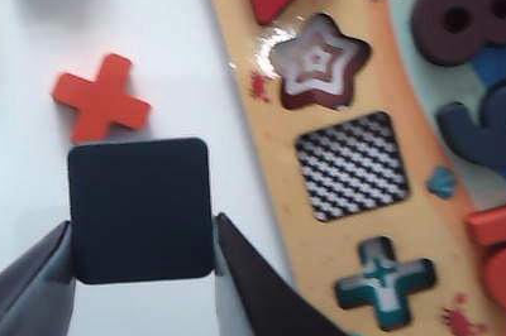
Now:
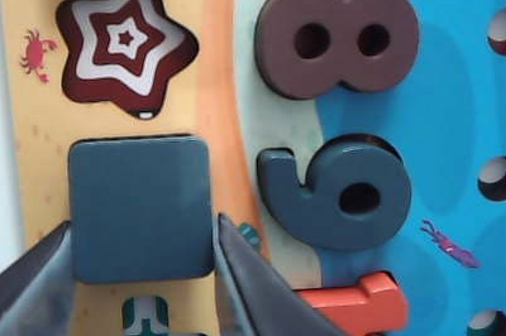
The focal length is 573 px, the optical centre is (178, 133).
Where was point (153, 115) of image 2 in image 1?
[347, 105]
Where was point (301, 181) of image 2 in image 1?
[475, 122]
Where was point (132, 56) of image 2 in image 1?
[323, 70]
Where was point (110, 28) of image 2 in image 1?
[304, 56]
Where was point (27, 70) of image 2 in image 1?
[255, 97]
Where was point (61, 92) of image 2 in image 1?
[280, 106]
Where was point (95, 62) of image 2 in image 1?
[298, 81]
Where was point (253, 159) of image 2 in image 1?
[433, 116]
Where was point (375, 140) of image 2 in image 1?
out of view
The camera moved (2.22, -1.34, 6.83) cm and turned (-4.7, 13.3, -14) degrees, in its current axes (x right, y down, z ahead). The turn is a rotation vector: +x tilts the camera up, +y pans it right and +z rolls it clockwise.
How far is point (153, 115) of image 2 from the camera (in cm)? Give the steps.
Match in image 1: (347, 105)
Lens distortion: small
With the camera's turn undone = (347, 105) rotated by (4.7, -13.3, 14) degrees = (218, 84)
Disparity in x = 218 − 153 = 65 px
Pixels from centre = 218 − 178 = 40 px
Depth = (focal length × move right − pixels from centre × move ahead) / disparity = (573 × 2.22 − 40 × 6.83) / 65 = (1272.06 − 273.2) / 65 = 998.86 / 65 = 15.4 cm
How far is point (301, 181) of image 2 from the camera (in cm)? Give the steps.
Match in image 1: (475, 122)
Lens distortion: small
With the camera's turn undone = (475, 122) rotated by (4.7, -13.3, 14) degrees = (323, 129)
Disparity in y = 129 − 181 = -52 px
Pixels from centre = 129 − 133 = -4 px
Depth = (focal length × move down − pixels from centre × move ahead) / disparity = (573 × (-1.34) − (-4) × 6.83) / (-52) = (-767.82 − (-27.32)) / (-52) = -740.5 / (-52) = 14.2 cm
